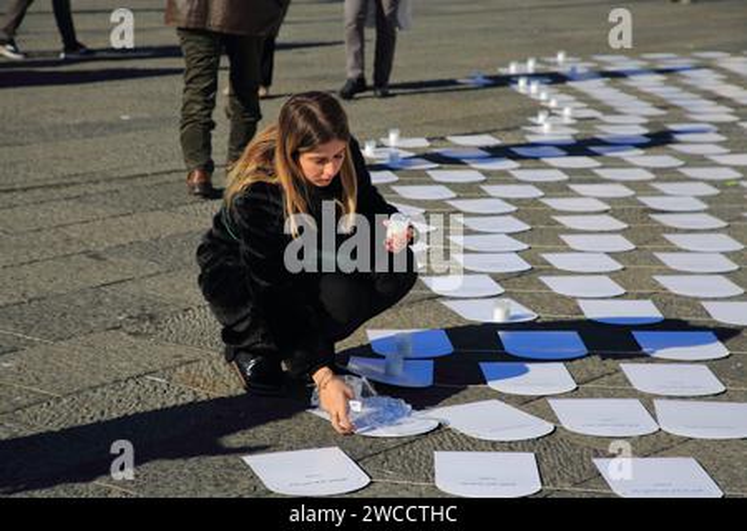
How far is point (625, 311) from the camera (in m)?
4.90
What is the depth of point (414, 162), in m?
7.60
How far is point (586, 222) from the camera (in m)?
6.25
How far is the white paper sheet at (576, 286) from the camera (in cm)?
520.7
